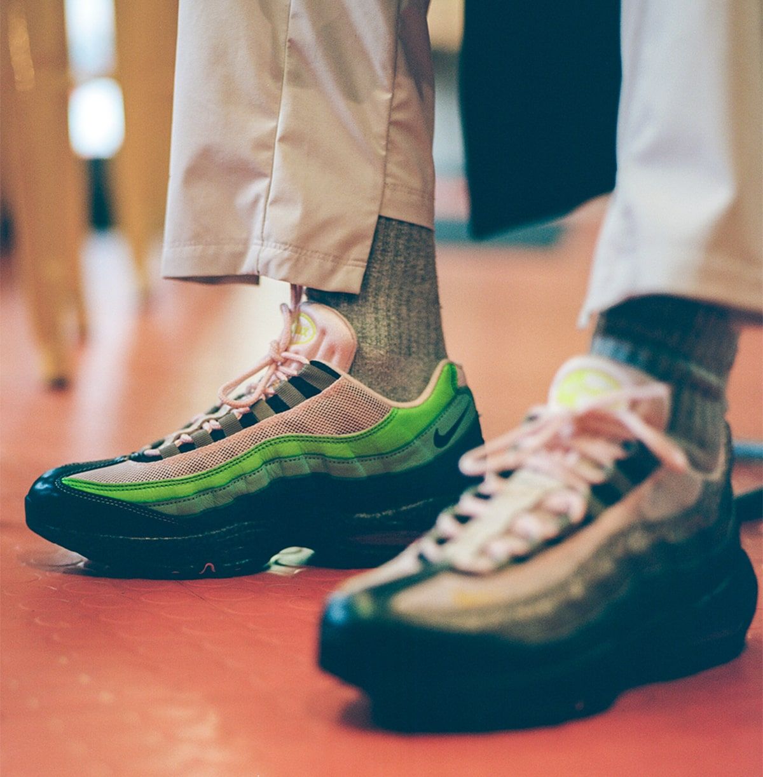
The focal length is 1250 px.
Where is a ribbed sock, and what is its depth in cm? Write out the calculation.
Position in the image: (394, 312)
Edge pixels: (394, 399), (396, 220)
Span in pixels = √((396 − 394)² + (399 − 220)²) = 179 px
Actual span ≈ 11.5 cm
Distance from the camera = focal length × actual span ÷ span in pixels = 1250 × 11.5 ÷ 179 = 80.3 cm
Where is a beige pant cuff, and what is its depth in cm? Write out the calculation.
Position in the image: (263, 265)
Edge pixels: (162, 260), (362, 272)
Span in pixels = √((362 − 162)² + (272 − 260)²) = 200 px
Actual span ≈ 12.7 cm
Distance from the camera = focal length × actual span ÷ span in pixels = 1250 × 12.7 ÷ 200 = 79.4 cm
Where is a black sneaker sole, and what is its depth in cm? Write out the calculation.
Position in the image: (556, 680)
Edge pixels: (372, 708), (746, 630)
Span in pixels = √((746 − 372)² + (708 − 630)²) = 382 px
Actual span ≈ 18.7 cm
Distance from the camera = focal length × actual span ÷ span in pixels = 1250 × 18.7 ÷ 382 = 61.2 cm
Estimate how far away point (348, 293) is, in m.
0.799
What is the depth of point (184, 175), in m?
0.797
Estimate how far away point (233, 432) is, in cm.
77.8
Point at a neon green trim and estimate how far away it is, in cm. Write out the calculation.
Position in the image: (295, 445)
Edge pixels: (61, 481), (456, 392)
Span in pixels = √((456 − 61)² + (481 − 392)²) = 405 px
Actual span ≈ 25.3 cm
Distance from the camera = focal length × actual span ÷ span in pixels = 1250 × 25.3 ÷ 405 = 78.1 cm
